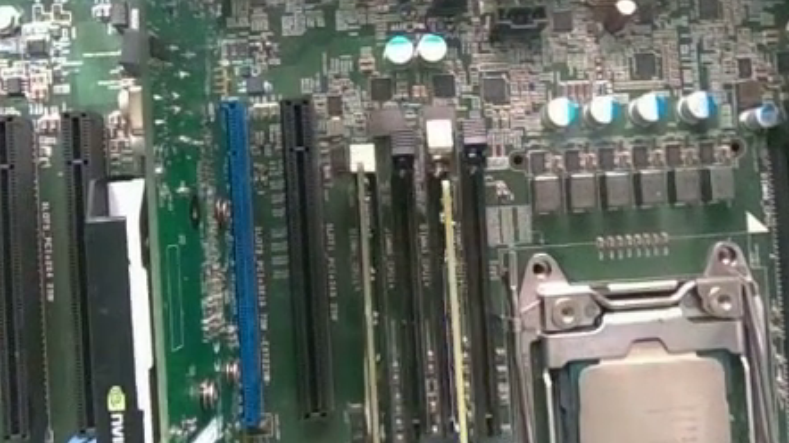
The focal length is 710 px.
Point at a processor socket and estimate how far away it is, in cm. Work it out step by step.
Position in the image: (656, 427)
Endpoints: (518, 410), (774, 396)
Size in pixels = √((774 - 518)² + (410 - 396)²) = 256 px
Real size ≈ 7.5 cm
Depth = focal length · real size / size in pixels = 710 · 7.5 / 256 = 20.8 cm
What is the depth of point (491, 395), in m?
0.203
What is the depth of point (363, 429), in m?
0.204
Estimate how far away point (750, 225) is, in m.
0.212
